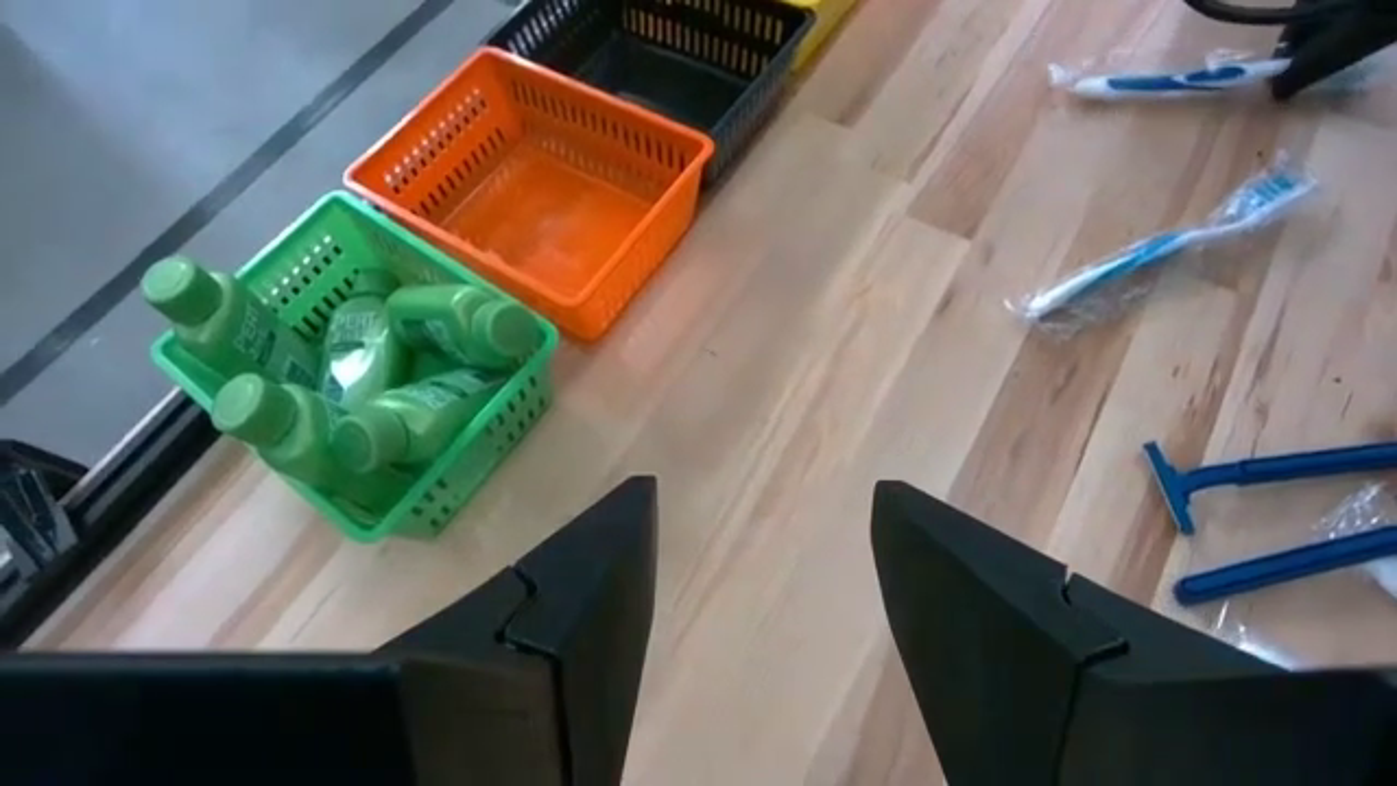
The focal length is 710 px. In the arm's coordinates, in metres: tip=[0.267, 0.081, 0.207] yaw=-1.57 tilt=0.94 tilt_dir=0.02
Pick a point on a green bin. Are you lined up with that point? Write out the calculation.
Green bin: at (385, 507)
Where the gripper would land if it went straight down: (746, 732)
Gap right in the image ≈ -0.146 m
Gap up in the image ≈ 0.079 m
Image right, in the arm's axes = (cos(yaw), sin(yaw)) = (cos(-1.57), sin(-1.57)) = (0.001, -1.000)
Image up, in the arm's axes = (-sin(yaw), cos(yaw)) = (1.000, 0.001)
Move = gap right × image right + gap up × image up = -0.146 × (0.001, -1.000) + 0.079 × (1.000, 0.001) = (0.079, 0.146) m
Goal = tip + move = (0.267, 0.081) + (0.079, 0.146) = (0.346, 0.227) m
Length of the move = √(0.079² + 0.146²) = 0.166 m
Lined up (within 0.02 m)? 0.166 ≥ 0.02, so no
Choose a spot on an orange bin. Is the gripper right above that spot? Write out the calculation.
Orange bin: at (535, 184)
Where the gripper would land if it went straight down: (746, 732)
Gap right in the image ≈ -0.113 m
Gap up in the image ≈ 0.283 m
Image right, in the arm's axes = (cos(yaw), sin(yaw)) = (cos(-1.57), sin(-1.57)) = (0.001, -1.000)
Image up, in the arm's axes = (-sin(yaw), cos(yaw)) = (1.000, 0.001)
Move = gap right × image right + gap up × image up = -0.113 × (0.001, -1.000) + 0.283 × (1.000, 0.001) = (0.283, 0.113) m
Goal = tip + move = (0.267, 0.081) + (0.283, 0.113) = (0.550, 0.194) m
Length of the move = √(0.283² + 0.113²) = 0.305 m
Lined up (within 0.02 m)? 0.305 ≥ 0.02, so no
